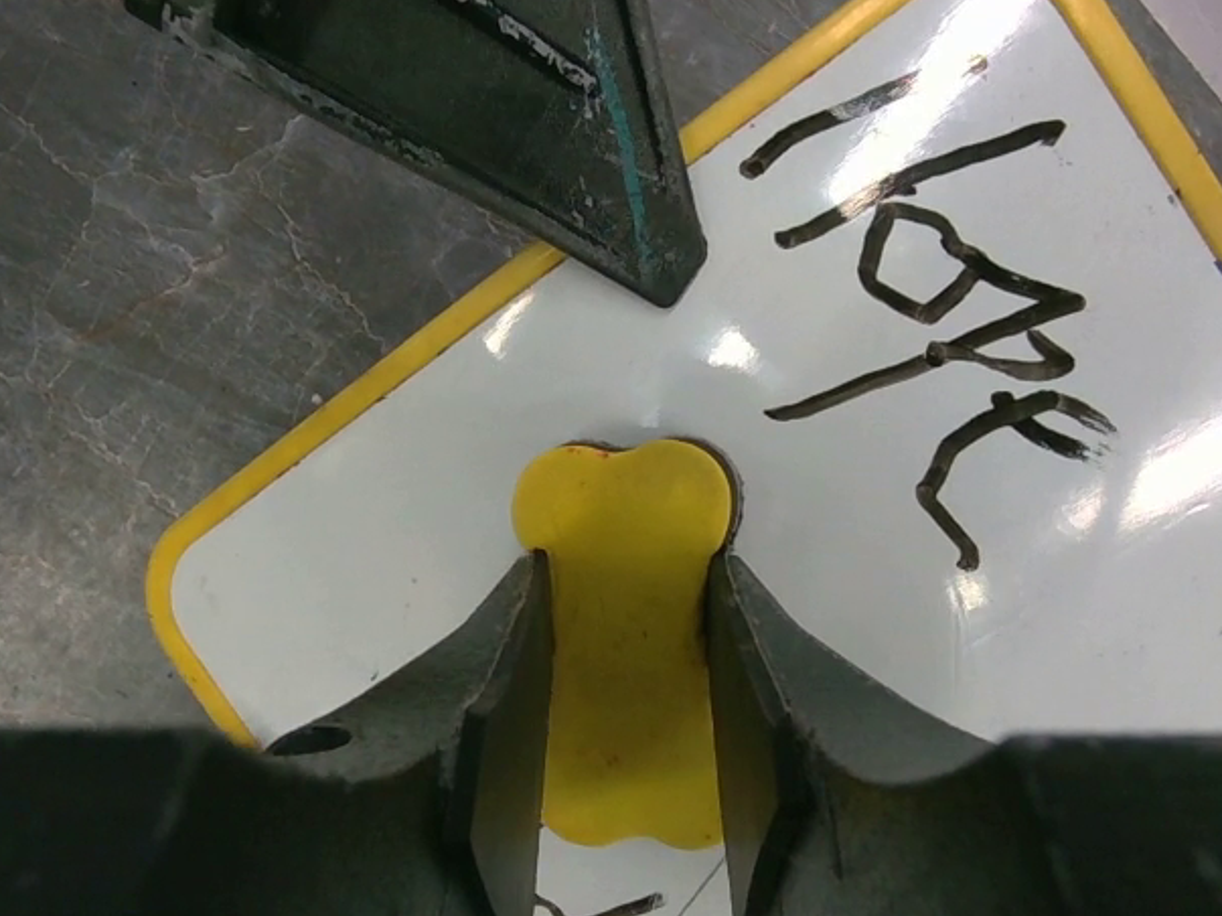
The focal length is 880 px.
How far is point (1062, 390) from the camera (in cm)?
14.8
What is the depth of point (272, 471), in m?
0.178
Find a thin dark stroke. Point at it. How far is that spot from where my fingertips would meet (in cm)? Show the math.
Where the fingertips would meet: pixel (632, 574), depth ≈ 15.0 cm
Thin dark stroke: pixel (1036, 132), depth ≈ 13.9 cm
Forward = object depth − fingertip depth = 13.9 − 15.0 = -1.1 cm
Right of the fingertips ≈ 6.4 cm
Down from the fingertips ≈ -7.1 cm
Distance = √(forward² + right² + down²) = √((-1.1)² + 6.4² + (-7.1)²) = 9.6 cm
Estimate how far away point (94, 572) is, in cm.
20.5
